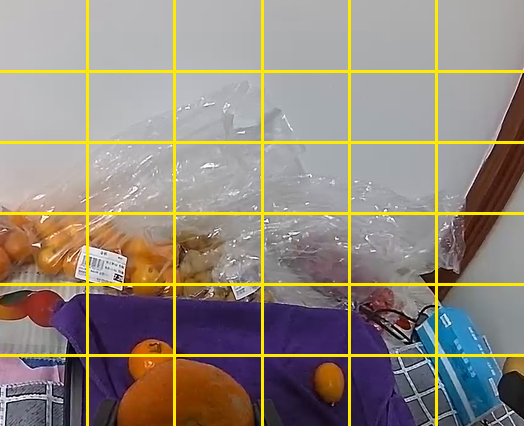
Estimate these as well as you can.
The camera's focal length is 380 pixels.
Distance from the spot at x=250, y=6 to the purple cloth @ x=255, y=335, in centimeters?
around 36.1 centimeters
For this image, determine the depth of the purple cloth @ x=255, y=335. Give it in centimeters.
around 38.3 centimeters
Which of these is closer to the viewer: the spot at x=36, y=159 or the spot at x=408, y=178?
the spot at x=36, y=159
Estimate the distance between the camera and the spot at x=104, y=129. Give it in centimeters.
around 39.9 centimeters
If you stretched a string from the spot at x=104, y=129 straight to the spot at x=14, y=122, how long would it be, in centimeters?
around 10.3 centimeters
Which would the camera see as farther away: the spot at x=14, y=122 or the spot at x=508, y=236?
the spot at x=508, y=236
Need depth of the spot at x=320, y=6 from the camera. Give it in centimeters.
around 40.7 centimeters
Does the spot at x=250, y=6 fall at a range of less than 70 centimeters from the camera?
yes
